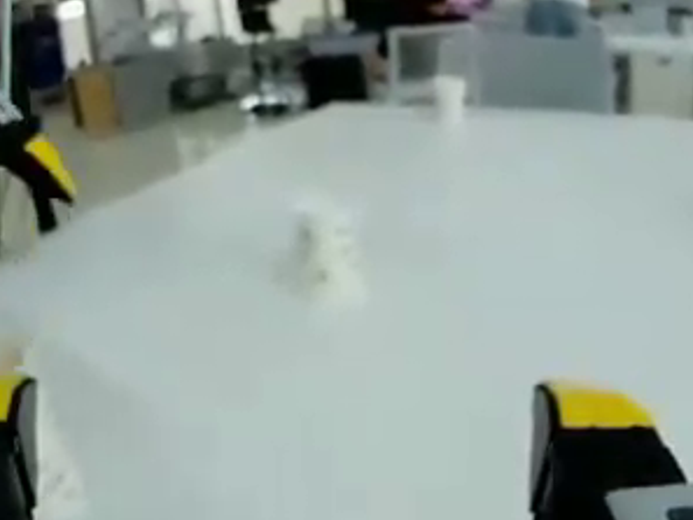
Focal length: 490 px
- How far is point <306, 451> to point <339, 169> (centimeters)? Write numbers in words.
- fifty-six centimetres
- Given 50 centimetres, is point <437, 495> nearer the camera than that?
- yes
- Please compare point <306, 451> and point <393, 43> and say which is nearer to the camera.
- point <306, 451>
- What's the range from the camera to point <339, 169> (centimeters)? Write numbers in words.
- seventy-nine centimetres
